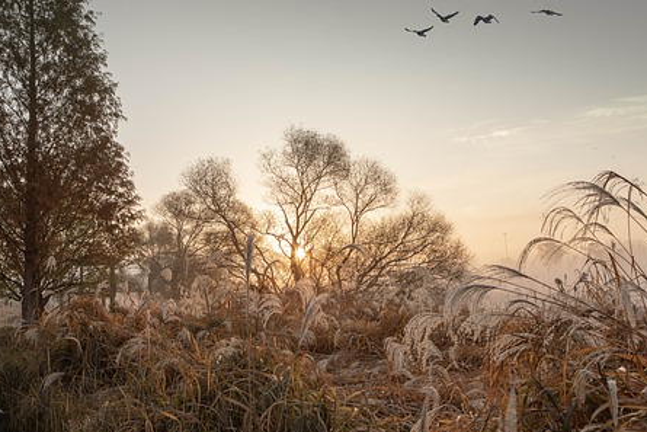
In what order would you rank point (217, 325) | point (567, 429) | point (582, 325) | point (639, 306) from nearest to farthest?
point (567, 429) < point (582, 325) < point (639, 306) < point (217, 325)

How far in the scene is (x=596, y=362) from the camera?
10.7 feet

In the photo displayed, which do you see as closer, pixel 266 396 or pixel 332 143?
pixel 266 396

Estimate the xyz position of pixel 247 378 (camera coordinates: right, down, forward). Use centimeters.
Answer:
(-50, 107, 437)

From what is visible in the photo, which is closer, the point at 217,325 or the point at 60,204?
the point at 217,325

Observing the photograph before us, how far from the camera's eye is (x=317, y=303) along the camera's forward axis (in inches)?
170

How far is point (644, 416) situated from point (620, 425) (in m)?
0.11

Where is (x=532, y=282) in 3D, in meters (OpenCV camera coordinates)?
(1.08, 0.35, 3.48)

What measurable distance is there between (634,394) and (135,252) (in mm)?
19550

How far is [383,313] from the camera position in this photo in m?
9.72

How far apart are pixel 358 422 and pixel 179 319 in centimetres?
416

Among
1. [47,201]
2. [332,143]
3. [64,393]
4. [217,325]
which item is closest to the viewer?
[64,393]

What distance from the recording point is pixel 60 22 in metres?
20.0

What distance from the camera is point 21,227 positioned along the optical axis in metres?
18.7

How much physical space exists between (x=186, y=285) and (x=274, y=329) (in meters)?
2.79

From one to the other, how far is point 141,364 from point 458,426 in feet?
10.6

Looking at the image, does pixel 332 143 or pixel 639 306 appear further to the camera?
pixel 332 143

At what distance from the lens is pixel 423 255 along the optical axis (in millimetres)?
36337

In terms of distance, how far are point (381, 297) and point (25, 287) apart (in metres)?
11.9

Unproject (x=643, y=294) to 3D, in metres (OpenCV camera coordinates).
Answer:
(1.65, 0.40, 3.50)

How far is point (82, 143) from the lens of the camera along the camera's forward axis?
1970cm

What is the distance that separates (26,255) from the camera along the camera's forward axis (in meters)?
18.6

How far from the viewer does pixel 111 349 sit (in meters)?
7.75
